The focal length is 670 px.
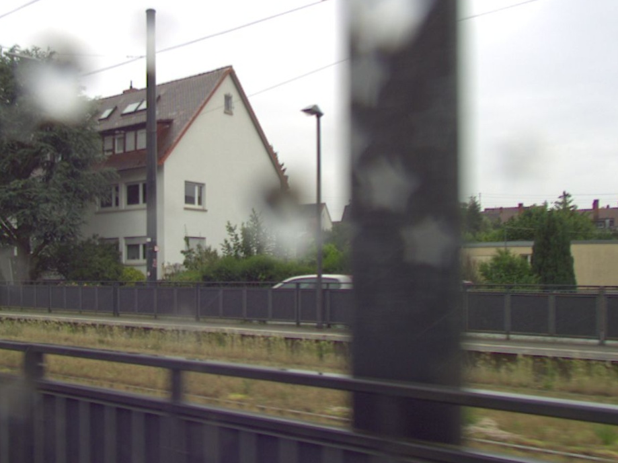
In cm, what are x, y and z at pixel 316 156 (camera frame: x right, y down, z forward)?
(11, -151, 1426)

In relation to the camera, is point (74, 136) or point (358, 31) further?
point (74, 136)

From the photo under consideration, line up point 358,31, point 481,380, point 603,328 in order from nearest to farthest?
point 358,31 < point 481,380 < point 603,328

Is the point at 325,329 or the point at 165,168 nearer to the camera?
the point at 325,329

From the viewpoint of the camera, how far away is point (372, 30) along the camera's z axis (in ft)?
5.65

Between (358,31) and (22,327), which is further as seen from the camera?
(22,327)

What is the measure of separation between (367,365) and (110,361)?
13.3 ft

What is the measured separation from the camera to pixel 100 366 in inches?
390

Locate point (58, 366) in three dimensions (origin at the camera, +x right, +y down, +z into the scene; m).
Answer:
(-3.83, 2.02, 9.77)

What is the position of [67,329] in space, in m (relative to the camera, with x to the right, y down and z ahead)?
(-5.51, 2.18, 14.62)

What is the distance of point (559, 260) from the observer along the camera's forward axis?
32.0 m

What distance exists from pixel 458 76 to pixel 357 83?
0.24 m

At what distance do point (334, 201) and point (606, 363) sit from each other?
8557 mm

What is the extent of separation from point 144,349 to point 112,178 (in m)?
20.0

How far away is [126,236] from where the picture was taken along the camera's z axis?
3314cm

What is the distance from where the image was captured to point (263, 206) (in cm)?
3958

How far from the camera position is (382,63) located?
1.74 metres

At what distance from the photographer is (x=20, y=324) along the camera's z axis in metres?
15.9

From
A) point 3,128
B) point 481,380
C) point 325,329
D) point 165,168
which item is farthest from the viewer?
point 165,168

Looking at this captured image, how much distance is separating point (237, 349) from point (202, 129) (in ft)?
79.8

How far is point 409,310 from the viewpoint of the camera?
13414mm

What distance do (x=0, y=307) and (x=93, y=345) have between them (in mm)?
8719

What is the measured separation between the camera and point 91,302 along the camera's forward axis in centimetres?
1807
